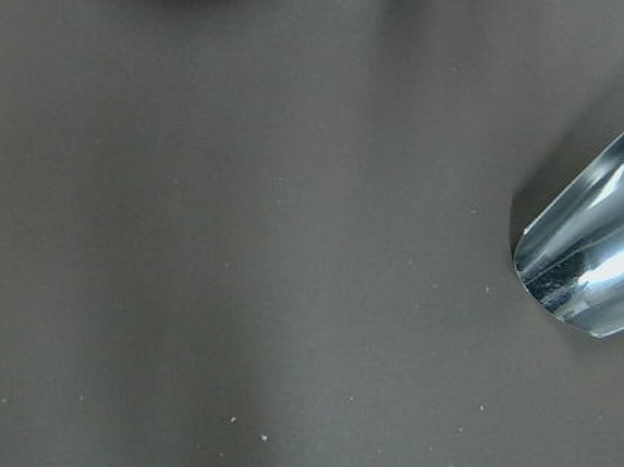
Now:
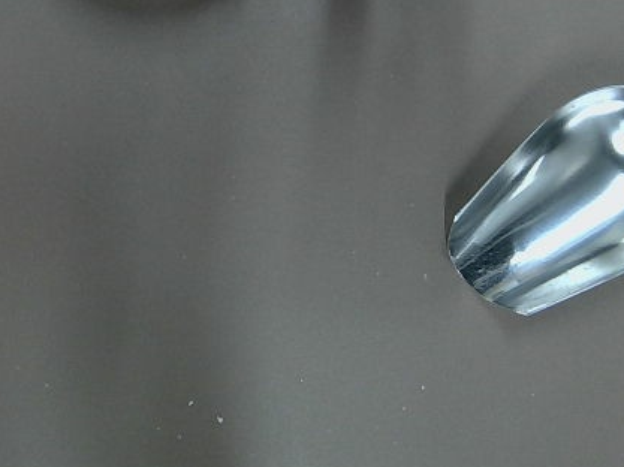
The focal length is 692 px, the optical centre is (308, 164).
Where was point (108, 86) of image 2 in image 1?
[144, 79]
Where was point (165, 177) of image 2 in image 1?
[205, 179]
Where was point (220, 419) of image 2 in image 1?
[264, 437]
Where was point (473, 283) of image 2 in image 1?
[541, 300]
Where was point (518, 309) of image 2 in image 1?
[591, 330]
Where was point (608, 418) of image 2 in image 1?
out of view
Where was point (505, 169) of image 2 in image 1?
[583, 177]
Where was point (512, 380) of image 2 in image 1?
[579, 403]
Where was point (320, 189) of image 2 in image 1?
[374, 194]
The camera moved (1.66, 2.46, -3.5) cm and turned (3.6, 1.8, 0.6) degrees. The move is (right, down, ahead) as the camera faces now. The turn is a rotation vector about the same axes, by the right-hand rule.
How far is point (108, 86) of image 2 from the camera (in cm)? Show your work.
In image 1: (144, 79)
Lens distortion: small
With the camera's turn undone = (144, 79) rotated by (-3.6, -1.8, -0.6) degrees = (121, 124)
Parallax in y = 124 - 86 = 38 px
Pixels from centre = 124 - 164 = -40 px
Depth = (focal length * move down - pixels from centre * move ahead) / parallax = (692 * 2.46 - (-40) * (-3.5)) / 38 = (1702.32 - 140) / 38 = 1562.32 / 38 = 41.1 cm
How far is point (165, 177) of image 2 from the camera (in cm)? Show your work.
In image 1: (205, 179)
Lens distortion: small
With the camera's turn undone = (205, 179) rotated by (-3.6, -1.8, -0.6) degrees = (183, 224)
Parallax in y = 224 - 177 = 47 px
Pixels from centre = 224 - 164 = 60 px
Depth = (focal length * move down - pixels from centre * move ahead) / parallax = (692 * 2.46 - 60 * (-3.5)) / 47 = (1702.32 - (-210)) / 47 = 1912.32 / 47 = 40.7 cm
